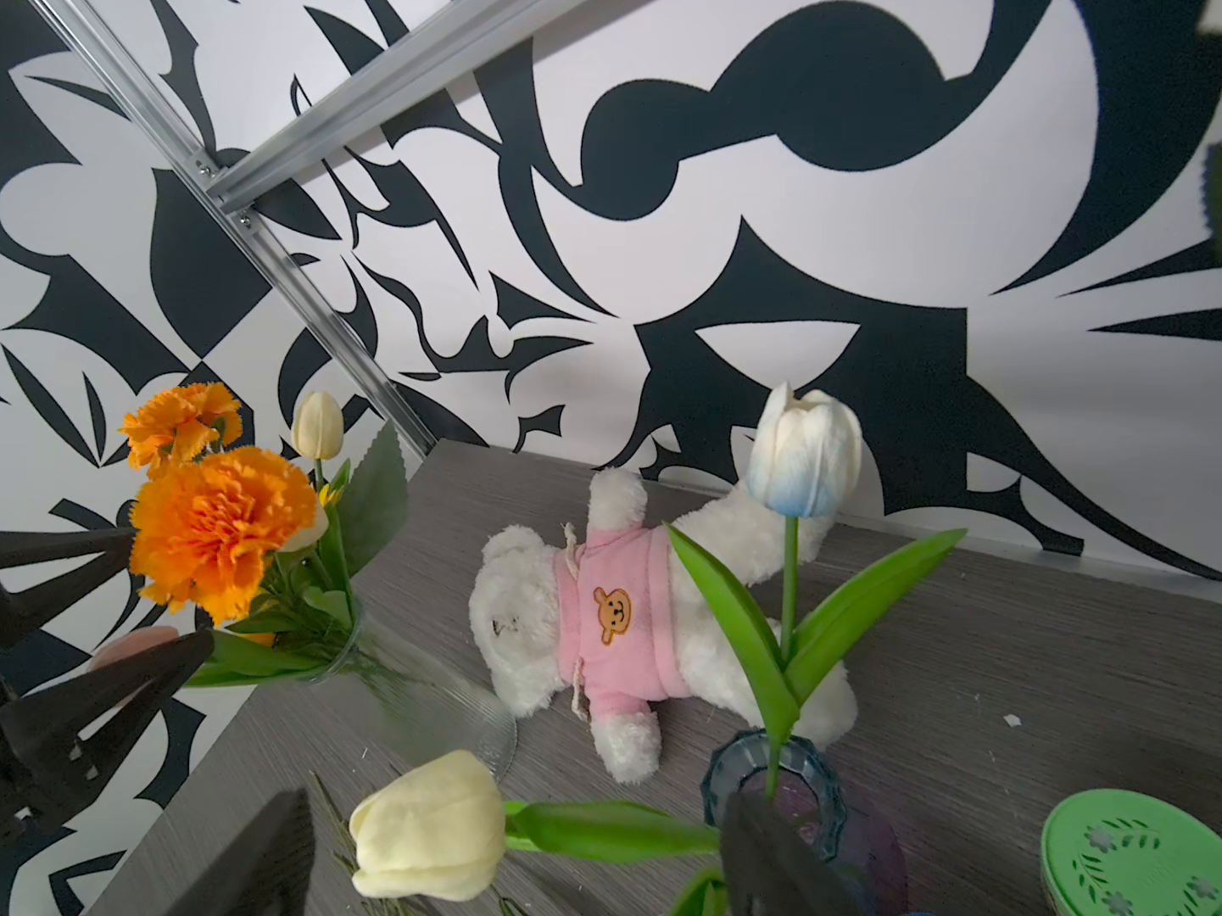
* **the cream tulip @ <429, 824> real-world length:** 4.3 cm
